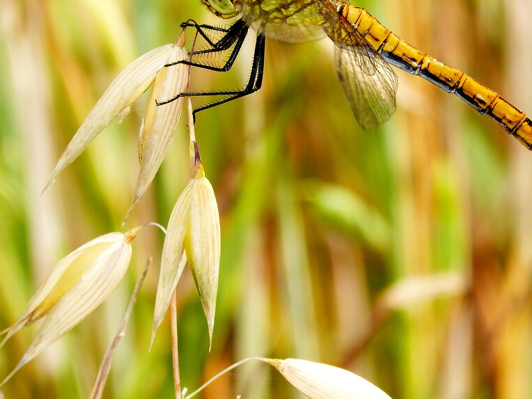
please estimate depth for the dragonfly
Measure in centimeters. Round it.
10 cm
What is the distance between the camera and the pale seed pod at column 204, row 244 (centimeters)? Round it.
8 cm
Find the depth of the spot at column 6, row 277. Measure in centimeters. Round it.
12 cm
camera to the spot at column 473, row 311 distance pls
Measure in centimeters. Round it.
13 cm
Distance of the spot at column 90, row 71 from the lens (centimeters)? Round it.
13 cm
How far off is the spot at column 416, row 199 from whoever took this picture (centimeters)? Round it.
13 cm
